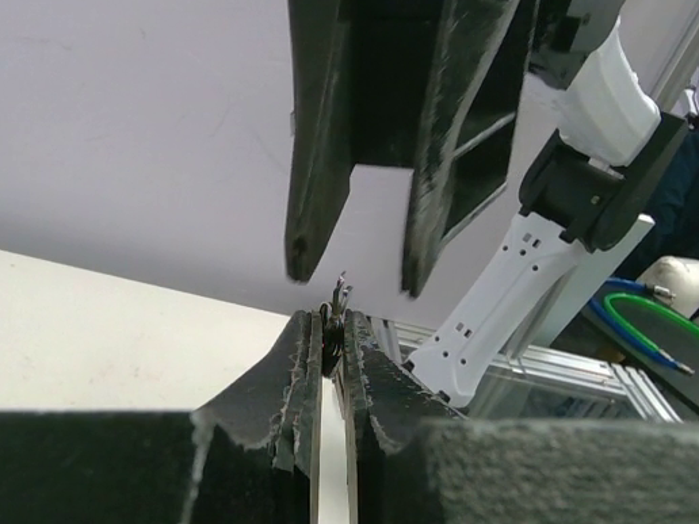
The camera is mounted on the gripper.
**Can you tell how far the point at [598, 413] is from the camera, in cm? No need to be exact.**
91

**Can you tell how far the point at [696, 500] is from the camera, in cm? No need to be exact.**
3

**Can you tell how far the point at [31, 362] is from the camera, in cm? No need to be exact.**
58

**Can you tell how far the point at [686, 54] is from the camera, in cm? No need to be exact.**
66

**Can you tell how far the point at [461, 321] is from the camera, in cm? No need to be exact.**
51

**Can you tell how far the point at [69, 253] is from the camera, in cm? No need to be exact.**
79

